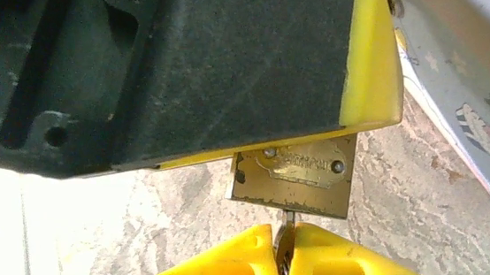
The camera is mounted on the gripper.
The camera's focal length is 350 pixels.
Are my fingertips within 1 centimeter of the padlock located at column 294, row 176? no
